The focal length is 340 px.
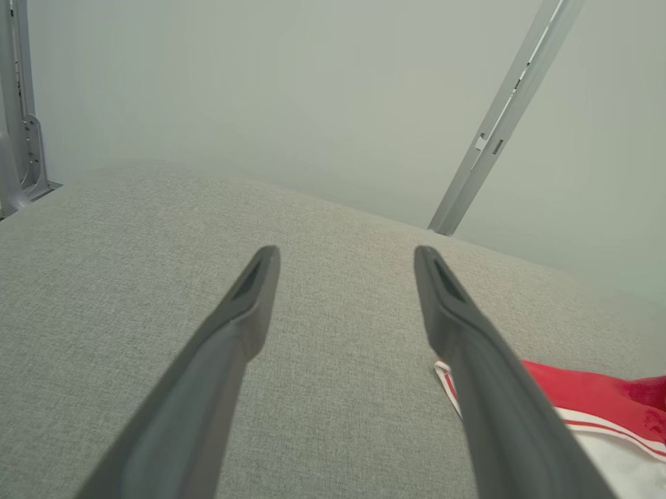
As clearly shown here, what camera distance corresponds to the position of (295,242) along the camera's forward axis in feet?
1.271

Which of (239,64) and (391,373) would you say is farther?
(239,64)

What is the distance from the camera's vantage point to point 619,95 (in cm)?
67.9

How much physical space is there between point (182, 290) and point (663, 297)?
1236 millimetres

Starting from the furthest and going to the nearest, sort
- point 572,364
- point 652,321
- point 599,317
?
point 652,321 → point 599,317 → point 572,364

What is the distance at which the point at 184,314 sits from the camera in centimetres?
26.8

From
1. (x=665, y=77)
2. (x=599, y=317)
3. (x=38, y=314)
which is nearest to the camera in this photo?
(x=38, y=314)

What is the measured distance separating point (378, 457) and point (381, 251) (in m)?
0.243

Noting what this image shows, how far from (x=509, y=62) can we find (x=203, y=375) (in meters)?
0.812

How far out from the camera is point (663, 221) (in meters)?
0.809

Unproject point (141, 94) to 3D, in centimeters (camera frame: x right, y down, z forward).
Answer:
(-41.4, -33.7, 71.1)

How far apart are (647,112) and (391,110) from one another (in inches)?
21.71

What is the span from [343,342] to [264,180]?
60.0 centimetres

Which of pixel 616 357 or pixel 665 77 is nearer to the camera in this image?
pixel 616 357

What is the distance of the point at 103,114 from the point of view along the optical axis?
73.6 centimetres

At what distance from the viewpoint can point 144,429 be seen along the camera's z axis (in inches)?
2.26

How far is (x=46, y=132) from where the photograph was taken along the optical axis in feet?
2.506

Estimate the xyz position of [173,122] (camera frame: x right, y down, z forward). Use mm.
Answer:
(-356, -286, 741)

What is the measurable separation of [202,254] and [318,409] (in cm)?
18.3

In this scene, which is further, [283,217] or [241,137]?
[241,137]

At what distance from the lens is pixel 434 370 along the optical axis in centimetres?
29.4

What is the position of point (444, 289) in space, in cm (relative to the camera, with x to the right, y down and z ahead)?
(2.8, 1.0, 8.6)

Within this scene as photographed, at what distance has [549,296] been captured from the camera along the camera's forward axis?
0.469m
